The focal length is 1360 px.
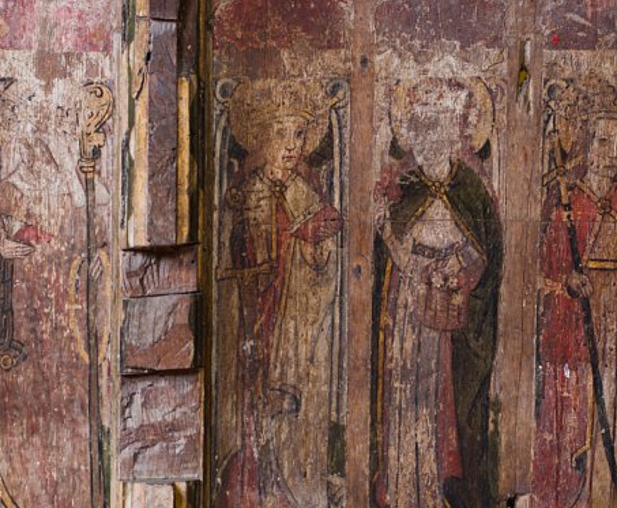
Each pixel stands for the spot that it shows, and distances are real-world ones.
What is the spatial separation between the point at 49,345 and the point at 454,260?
3.93 ft

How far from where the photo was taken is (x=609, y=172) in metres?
4.01

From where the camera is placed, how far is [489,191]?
3990 millimetres

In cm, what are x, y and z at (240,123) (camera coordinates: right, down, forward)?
(-20, -37, 391)

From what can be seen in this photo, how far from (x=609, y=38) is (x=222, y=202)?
1205mm

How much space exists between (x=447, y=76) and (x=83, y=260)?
118 cm

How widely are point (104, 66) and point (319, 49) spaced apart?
24.4 inches

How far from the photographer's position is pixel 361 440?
3.97 metres

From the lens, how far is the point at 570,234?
13.1 feet

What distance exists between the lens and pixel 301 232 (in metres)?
3.94

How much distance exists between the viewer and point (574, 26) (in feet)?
13.1

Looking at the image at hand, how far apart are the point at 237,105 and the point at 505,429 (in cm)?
122

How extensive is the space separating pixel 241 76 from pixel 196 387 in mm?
896

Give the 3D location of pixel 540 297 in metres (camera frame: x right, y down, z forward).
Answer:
(0.67, 0.13, 4.00)

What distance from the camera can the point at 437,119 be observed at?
3964mm

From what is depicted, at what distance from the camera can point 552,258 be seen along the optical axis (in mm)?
4002

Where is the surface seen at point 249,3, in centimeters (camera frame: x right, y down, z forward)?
(-17, -72, 391)

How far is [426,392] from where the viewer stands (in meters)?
3.98
